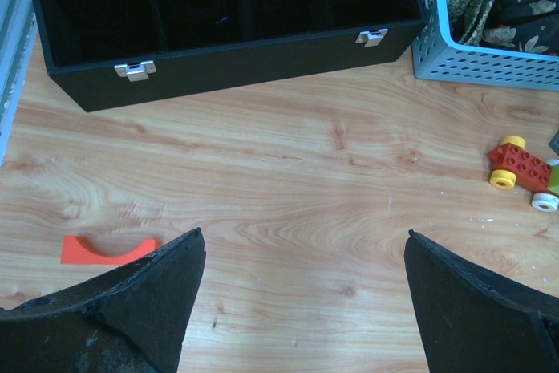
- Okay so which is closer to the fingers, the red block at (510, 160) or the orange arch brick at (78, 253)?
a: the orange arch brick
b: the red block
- a
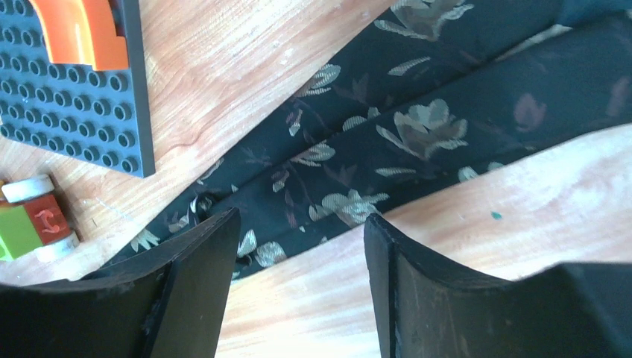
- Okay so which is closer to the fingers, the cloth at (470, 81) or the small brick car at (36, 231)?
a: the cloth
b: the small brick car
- a
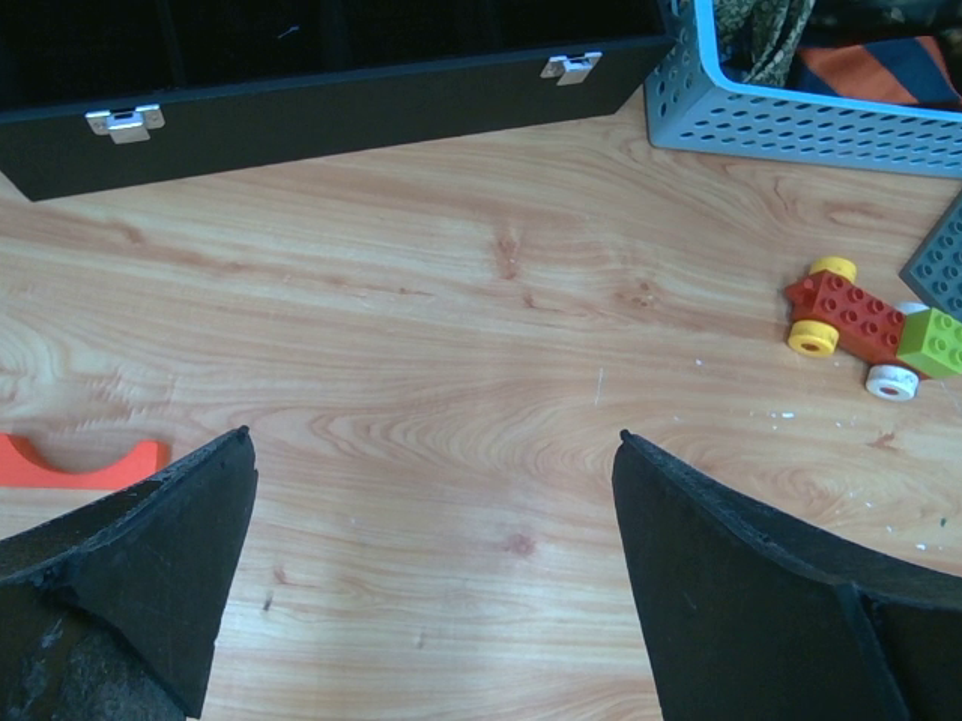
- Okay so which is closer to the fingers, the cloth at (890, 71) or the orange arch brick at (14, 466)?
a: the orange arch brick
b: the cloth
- a
